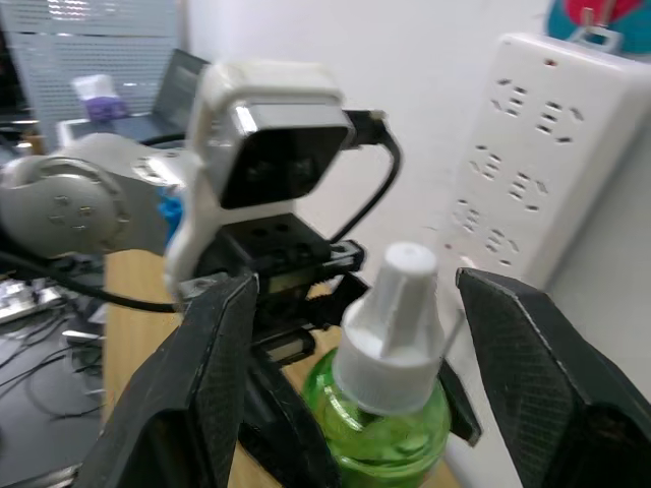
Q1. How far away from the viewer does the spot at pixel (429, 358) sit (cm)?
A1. Roughly 9.6 cm from the viewpoint.

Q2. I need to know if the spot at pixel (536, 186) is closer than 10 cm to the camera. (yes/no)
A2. no

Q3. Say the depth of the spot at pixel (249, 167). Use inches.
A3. It's 5.4 in away.

